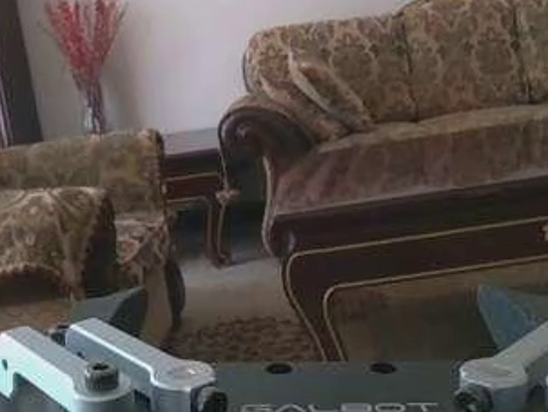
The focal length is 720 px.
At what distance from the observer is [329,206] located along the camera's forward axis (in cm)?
164.5

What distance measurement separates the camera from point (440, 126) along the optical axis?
10.021 ft

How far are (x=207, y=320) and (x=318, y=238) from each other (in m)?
0.922

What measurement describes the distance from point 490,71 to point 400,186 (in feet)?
5.934

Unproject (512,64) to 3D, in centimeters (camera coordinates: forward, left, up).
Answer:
(328.9, -111.8, 66.3)

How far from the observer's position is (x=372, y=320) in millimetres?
2274

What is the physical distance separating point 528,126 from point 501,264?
801mm

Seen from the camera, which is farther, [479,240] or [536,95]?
[536,95]

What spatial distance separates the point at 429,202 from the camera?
1.622m

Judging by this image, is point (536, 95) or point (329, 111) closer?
point (329, 111)

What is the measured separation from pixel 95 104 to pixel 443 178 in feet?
7.316

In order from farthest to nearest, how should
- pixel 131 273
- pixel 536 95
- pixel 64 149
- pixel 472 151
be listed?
pixel 536 95 → pixel 64 149 → pixel 472 151 → pixel 131 273

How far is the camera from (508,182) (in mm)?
1608

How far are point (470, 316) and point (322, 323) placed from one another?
2.156 feet

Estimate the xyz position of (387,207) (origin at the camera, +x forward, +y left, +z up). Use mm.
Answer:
(1625, -256, -2)

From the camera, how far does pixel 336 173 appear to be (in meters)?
1.996

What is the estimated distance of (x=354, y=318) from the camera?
2.298m

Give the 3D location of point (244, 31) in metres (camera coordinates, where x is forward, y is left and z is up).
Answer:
(3.588, 0.153, 0.890)

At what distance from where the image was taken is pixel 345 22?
331.7cm

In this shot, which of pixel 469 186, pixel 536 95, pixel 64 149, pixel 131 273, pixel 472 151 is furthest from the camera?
pixel 536 95

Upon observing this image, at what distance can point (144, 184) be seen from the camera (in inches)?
88.55

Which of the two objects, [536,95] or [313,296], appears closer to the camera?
[313,296]

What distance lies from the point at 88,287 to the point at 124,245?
0.288 m
